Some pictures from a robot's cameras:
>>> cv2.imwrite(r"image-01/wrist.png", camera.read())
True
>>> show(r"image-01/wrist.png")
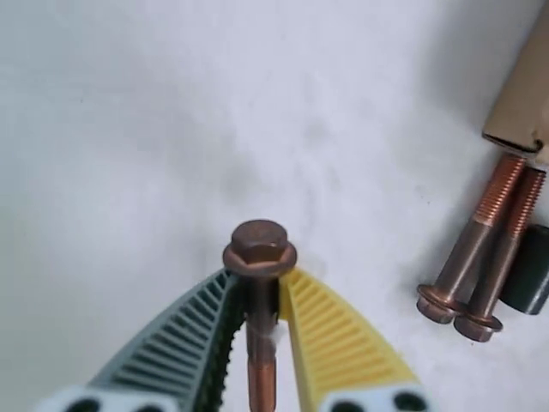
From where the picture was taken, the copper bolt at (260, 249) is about 11.1 centimeters away.
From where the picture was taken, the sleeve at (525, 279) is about 15.9 centimeters away.
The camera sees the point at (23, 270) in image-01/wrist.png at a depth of 17.9 centimeters.
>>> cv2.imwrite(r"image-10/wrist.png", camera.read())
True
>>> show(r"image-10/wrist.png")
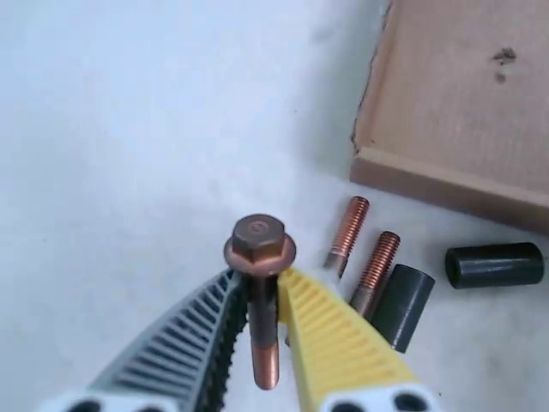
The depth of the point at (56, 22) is 22.2 centimeters.
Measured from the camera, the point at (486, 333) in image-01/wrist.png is 16.6 centimeters away.
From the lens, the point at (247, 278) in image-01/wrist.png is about 11.1 centimeters away.
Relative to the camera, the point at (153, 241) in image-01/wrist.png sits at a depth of 17.4 centimeters.
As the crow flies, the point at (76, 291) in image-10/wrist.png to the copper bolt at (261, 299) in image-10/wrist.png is 12.0 centimeters.
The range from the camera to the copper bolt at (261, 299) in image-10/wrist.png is 11.7 centimeters.
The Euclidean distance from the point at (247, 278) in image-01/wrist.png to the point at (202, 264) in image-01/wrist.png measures 7.1 centimeters.
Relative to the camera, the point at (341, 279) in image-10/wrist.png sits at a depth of 18.0 centimeters.
